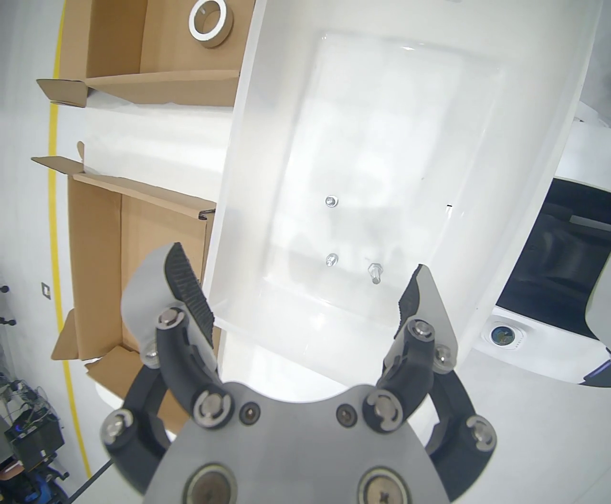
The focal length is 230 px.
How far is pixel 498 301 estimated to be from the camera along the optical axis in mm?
517

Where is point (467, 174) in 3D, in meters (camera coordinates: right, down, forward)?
(0.157, -0.075, 0.204)

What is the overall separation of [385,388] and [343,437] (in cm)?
2.1

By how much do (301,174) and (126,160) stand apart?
273 mm

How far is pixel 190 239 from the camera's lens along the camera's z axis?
31.1cm

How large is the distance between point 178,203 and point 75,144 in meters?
1.741

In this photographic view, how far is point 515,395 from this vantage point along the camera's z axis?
2.795 ft

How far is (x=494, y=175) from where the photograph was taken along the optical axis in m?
0.198

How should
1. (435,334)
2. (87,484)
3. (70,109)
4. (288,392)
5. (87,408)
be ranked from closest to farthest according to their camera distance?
1. (435,334)
2. (288,392)
3. (87,484)
4. (70,109)
5. (87,408)

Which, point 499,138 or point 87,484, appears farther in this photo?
point 87,484

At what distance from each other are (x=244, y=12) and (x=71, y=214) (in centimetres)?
33.3

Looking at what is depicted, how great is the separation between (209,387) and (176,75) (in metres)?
0.256

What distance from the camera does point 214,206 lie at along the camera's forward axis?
254mm

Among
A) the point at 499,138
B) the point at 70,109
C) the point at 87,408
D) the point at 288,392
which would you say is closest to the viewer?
the point at 499,138

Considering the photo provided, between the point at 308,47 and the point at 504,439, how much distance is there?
5.022 ft

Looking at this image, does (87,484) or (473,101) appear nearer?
(473,101)

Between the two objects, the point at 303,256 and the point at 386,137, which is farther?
the point at 303,256

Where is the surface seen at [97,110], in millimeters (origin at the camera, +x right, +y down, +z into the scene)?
(-306, -220, 323)

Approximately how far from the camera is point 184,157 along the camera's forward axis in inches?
11.50

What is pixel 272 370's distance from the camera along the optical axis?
0.317 metres

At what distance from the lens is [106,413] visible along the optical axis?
176.4 cm

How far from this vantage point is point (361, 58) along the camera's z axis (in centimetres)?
21.0

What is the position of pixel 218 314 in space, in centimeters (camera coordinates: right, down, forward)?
(-7.2, 5.5, 20.7)
